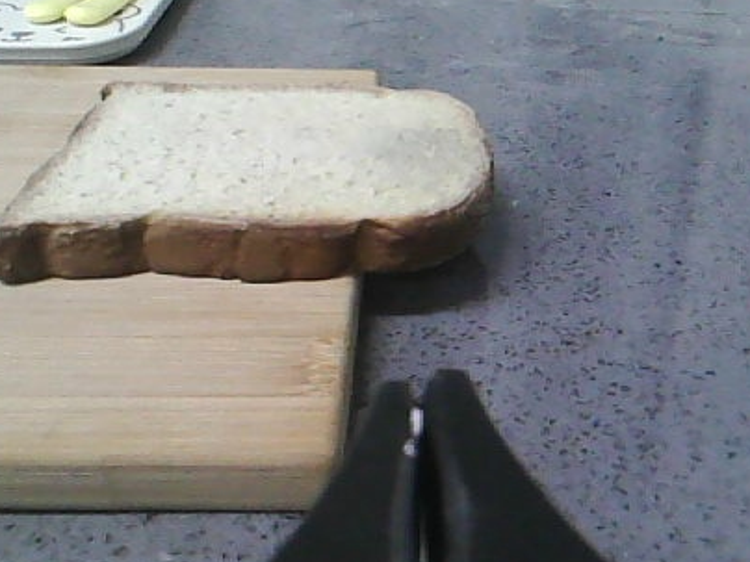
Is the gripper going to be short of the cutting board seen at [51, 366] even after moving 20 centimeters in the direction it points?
No

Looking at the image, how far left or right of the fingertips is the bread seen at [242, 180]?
5.6 centimeters to the left

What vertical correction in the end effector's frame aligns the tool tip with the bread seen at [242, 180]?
2.1 centimeters down

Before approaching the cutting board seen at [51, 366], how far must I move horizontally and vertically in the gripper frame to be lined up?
9.2 centimeters to the left; 4.7 centimeters down

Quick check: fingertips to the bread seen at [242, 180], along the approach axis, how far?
Around 16.1 centimeters

